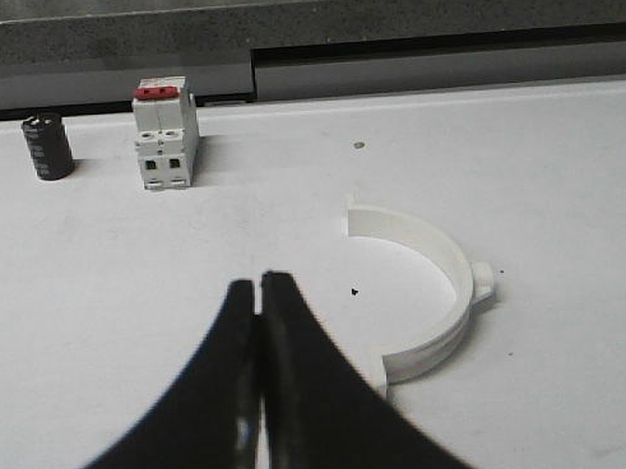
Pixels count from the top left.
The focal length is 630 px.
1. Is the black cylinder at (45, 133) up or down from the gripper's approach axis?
Down
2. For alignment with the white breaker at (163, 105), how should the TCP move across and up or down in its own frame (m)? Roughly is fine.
Left 0.07 m, down 0.05 m
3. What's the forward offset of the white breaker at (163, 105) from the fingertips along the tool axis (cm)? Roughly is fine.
34 cm
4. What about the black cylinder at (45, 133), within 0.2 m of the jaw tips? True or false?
False
